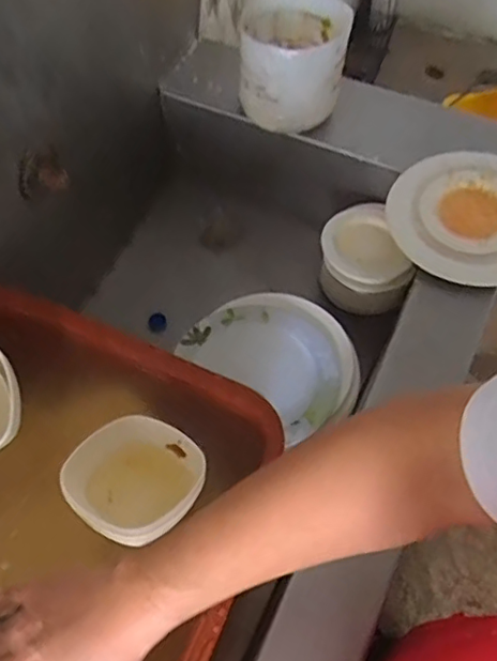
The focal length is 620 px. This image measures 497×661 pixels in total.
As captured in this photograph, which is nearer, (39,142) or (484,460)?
(484,460)

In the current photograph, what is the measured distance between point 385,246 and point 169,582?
71.2 cm

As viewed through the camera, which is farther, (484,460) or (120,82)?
(120,82)

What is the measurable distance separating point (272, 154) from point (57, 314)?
51.3 cm

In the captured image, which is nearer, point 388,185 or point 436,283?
point 436,283

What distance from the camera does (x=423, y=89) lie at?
2.527 metres

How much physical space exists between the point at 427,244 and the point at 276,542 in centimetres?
62.7

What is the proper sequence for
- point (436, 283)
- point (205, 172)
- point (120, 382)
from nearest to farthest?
1. point (120, 382)
2. point (436, 283)
3. point (205, 172)

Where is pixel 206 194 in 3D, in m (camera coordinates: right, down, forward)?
(-0.079, -0.248, 1.163)

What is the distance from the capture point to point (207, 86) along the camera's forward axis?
43.19 inches

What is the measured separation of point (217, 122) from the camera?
3.521 ft

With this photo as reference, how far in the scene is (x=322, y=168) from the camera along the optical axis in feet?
3.473

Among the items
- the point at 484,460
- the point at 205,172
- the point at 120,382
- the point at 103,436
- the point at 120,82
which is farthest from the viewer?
the point at 205,172

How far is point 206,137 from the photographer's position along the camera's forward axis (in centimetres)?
109.9

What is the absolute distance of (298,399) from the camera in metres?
0.885

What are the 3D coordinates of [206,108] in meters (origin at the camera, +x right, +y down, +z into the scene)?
(-0.072, -0.369, 1.074)

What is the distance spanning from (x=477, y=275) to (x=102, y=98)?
61.5 centimetres

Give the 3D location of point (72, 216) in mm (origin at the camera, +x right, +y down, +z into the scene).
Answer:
(-285, -183, 1011)

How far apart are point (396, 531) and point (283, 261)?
2.744ft

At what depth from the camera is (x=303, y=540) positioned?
0.404 m

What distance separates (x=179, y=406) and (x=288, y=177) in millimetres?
524

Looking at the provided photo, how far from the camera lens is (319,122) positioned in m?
1.039

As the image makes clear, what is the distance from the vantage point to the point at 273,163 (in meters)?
1.088
